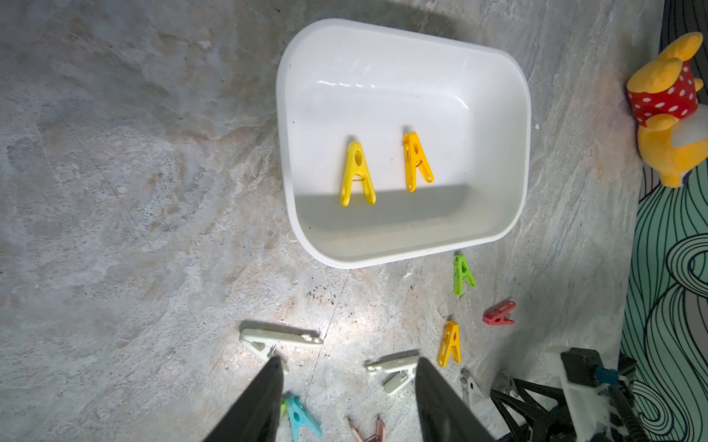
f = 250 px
**find the forward offset of the red clothespin at 499,313 from the fingertips along the gripper's pointing direction
Give it in inches.**
7.6 inches

**The red clothespin at 499,313 sits on which side of the fingers, left or right?**
right

